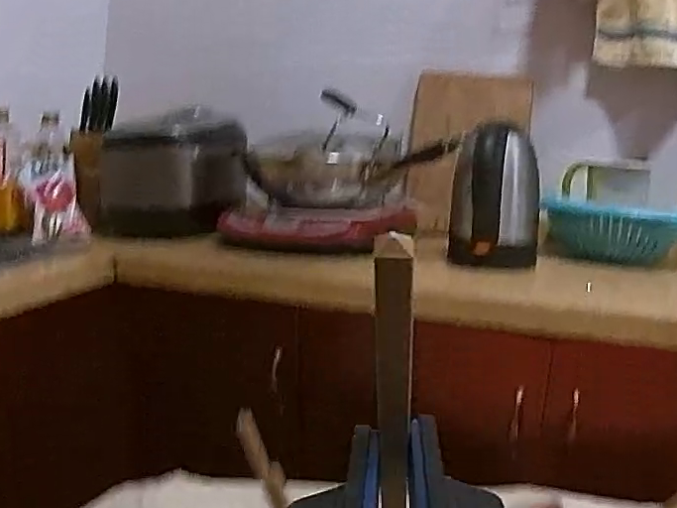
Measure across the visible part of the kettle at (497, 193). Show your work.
True size ≈ 13.9 cm
Opposite edges: (452, 191), (538, 196)
Size in pixels = √((538 - 452)² + (196 - 191)²) = 86 px
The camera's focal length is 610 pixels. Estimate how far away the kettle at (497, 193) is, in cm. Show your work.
Distance from the camera = focal length × true size / size in pixels = 610 × 13.9 / 86 = 98.6 cm
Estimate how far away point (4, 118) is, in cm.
107.6
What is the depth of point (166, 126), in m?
1.062
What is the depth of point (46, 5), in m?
1.292
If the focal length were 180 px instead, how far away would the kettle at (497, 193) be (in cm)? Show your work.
Distance from the camera = focal length × true size / size in pixels = 180 × 13.9 / 86 = 29.1 cm
